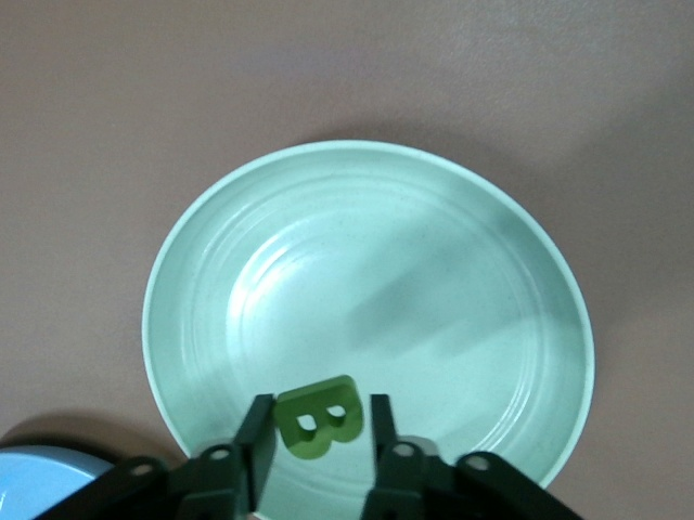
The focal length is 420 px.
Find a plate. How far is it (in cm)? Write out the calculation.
Position in the image: (367, 260)
Endpoints: (147, 286), (589, 324)
Size in the image = √((589 − 147)² + (324 − 286)²) = 444 px
True size ≈ 19.8 cm
Depth = focal length × true size ÷ size in the image = 420 × 19.8 ÷ 444 = 18.7 cm
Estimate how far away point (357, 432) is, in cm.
15.0
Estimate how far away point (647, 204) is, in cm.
18.2
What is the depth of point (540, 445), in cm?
19.1
